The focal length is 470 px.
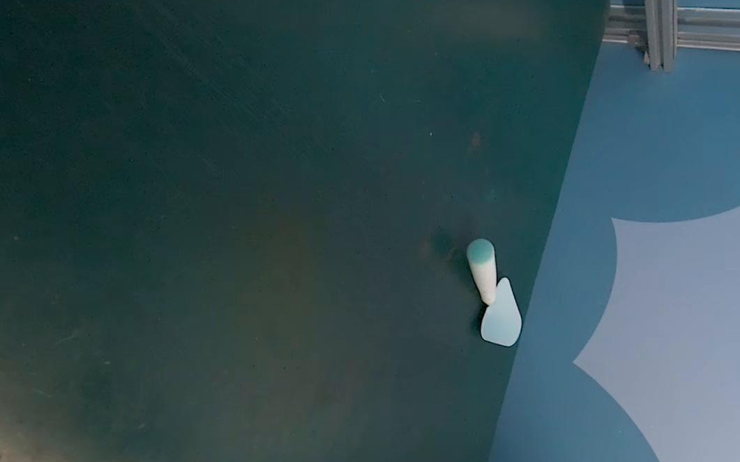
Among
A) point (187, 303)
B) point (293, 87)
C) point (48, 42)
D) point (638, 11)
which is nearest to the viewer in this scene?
point (48, 42)

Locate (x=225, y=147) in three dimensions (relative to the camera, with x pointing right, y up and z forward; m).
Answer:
(-0.060, 0.032, 0.234)

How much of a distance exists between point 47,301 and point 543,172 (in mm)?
514

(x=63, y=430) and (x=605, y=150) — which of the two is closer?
(x=63, y=430)

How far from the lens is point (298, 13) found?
0.829ft

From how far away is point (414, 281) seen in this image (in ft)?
1.254

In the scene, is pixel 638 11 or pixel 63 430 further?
pixel 638 11

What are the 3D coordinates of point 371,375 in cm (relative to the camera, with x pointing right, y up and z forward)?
(0.3, -10.6, 36.0)

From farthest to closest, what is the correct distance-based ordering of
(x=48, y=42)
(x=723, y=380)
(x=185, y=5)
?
(x=723, y=380)
(x=185, y=5)
(x=48, y=42)

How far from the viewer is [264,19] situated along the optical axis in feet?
0.786

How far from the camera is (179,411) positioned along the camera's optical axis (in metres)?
0.239

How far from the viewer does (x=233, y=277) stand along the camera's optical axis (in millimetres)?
249

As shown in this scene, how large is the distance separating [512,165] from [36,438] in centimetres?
42.6

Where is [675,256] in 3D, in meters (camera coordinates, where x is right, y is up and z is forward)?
(0.432, -0.031, 0.593)

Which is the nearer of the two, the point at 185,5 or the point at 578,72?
the point at 185,5

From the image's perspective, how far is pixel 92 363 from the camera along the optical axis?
206mm

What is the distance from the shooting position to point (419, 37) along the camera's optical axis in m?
0.327

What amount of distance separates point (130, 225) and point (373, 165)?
5.76 inches

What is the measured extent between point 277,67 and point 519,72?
0.291 meters

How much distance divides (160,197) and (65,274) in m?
0.042

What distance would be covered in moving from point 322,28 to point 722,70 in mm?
617

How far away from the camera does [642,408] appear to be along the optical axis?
1.915 feet

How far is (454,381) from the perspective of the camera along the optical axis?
488 mm
